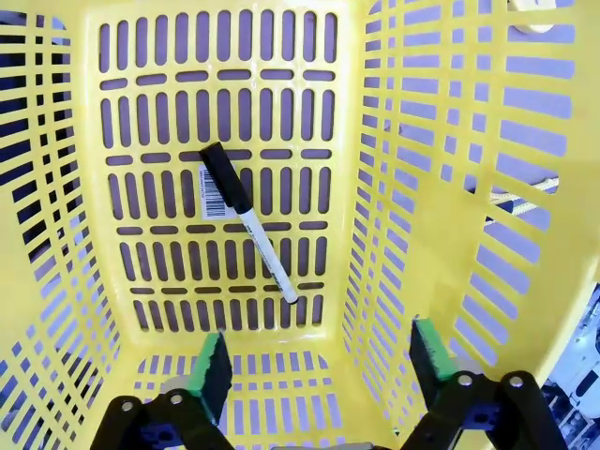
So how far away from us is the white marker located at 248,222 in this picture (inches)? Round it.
It's roughly 9 inches from the lens.
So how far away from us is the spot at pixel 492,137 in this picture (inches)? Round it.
It's roughly 4 inches from the lens.
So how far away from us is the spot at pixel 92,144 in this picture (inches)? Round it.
It's roughly 8 inches from the lens.
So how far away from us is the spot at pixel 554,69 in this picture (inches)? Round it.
It's roughly 9 inches from the lens.
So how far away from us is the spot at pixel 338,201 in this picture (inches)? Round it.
It's roughly 10 inches from the lens.
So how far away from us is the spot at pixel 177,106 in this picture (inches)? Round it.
It's roughly 8 inches from the lens.
